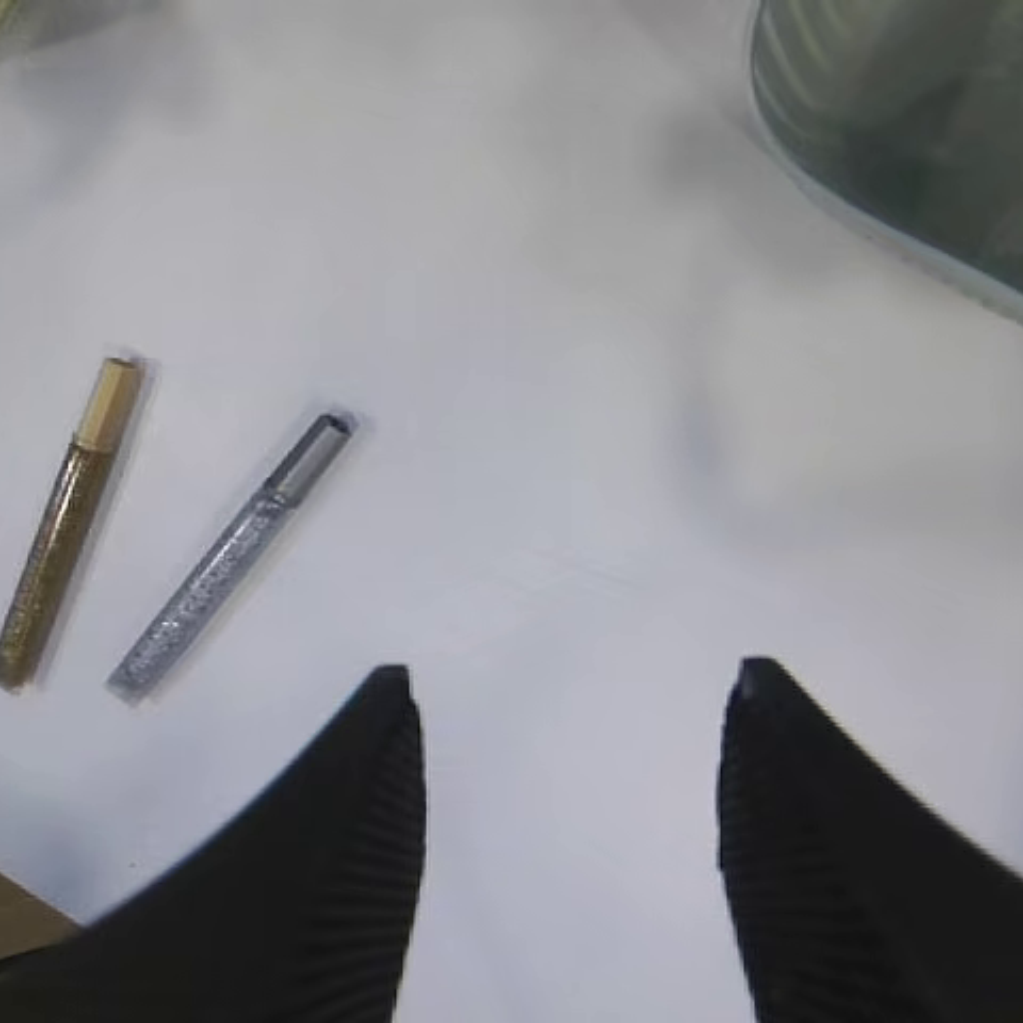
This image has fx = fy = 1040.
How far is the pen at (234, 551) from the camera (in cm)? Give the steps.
True span ~ 13.1 cm
Edges: (121, 696), (340, 418)
Span in the image = sqrt((340 - 121)**2 + (696 - 418)**2) = 354 px
Distance from the camera = focal length * true span / span in the image = 1040 * 13.1 / 354 = 38.5 cm
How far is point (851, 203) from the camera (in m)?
0.230
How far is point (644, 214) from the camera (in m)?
0.332
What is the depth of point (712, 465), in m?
0.330
